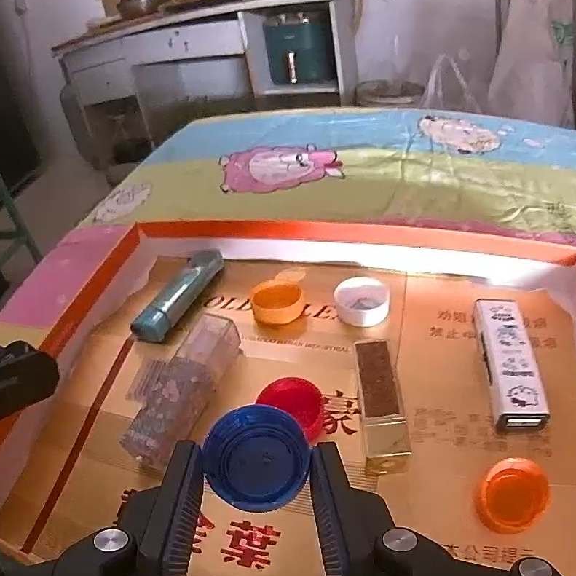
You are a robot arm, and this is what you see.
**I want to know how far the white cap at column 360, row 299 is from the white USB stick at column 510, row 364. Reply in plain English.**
Straight line: 8.8 centimeters.

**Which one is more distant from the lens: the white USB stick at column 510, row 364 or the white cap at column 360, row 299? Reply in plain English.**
That would be the white cap.

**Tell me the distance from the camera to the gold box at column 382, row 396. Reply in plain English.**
Estimated at 18.2 centimeters.

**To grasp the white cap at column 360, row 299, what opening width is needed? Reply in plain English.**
Close to 3.1 centimeters.

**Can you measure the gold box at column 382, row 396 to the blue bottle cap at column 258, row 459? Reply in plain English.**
Roughly 7.8 centimeters.

